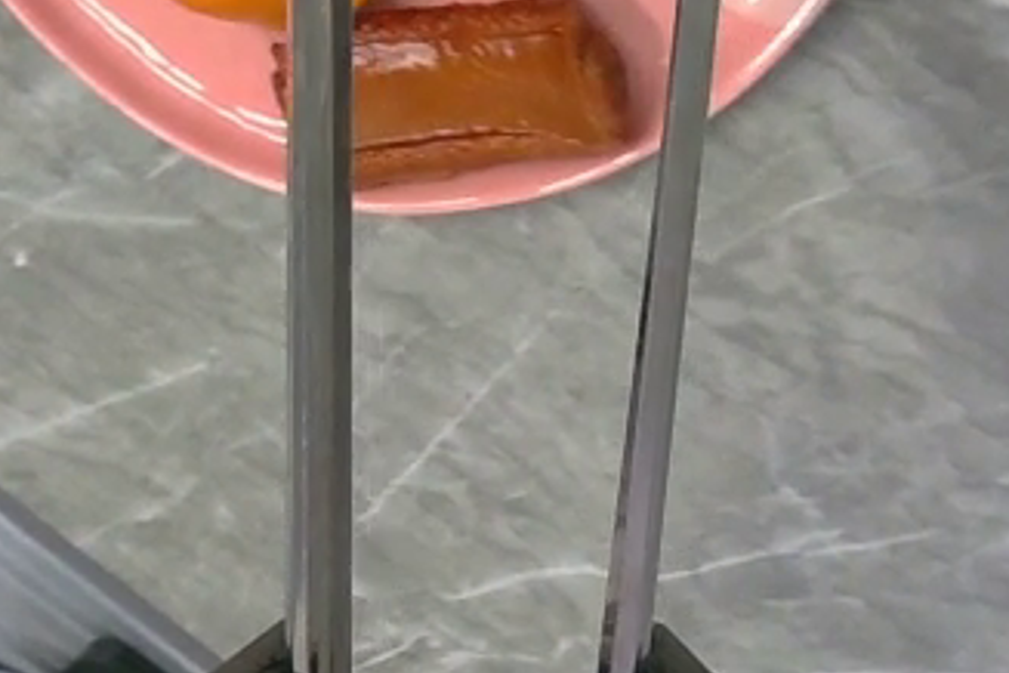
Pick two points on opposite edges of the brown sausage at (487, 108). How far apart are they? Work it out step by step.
Actual span: about 3.1 cm
Edge pixels: (475, 5), (494, 164)
Span in the image = sqrt((494 - 475)^2 + (164 - 5)^2) = 160 px
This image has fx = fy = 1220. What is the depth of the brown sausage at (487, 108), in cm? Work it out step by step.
Depth = focal length * actual span / span in the image = 1220 * 3.1 / 160 = 23.6 cm
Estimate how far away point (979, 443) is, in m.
0.287
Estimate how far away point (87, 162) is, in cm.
29.5
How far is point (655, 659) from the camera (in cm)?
12.7
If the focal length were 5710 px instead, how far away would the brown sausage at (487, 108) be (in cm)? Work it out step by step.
Depth = focal length * actual span / span in the image = 5710 * 3.1 / 160 = 110.6 cm
